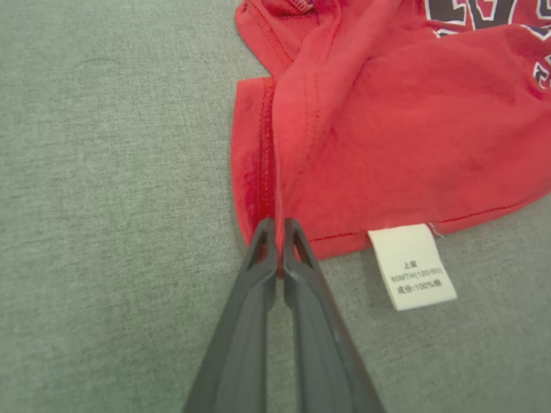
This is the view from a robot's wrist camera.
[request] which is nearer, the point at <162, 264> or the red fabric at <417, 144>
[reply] The point at <162, 264>
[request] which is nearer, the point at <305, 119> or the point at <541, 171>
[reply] The point at <305, 119>
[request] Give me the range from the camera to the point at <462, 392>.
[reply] 0.104 meters
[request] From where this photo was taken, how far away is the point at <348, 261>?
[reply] 0.118 meters
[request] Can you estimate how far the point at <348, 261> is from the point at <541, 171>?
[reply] 0.132 meters
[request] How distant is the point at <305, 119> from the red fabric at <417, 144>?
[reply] 0.062 meters
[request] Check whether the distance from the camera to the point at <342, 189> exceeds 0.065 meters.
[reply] Yes
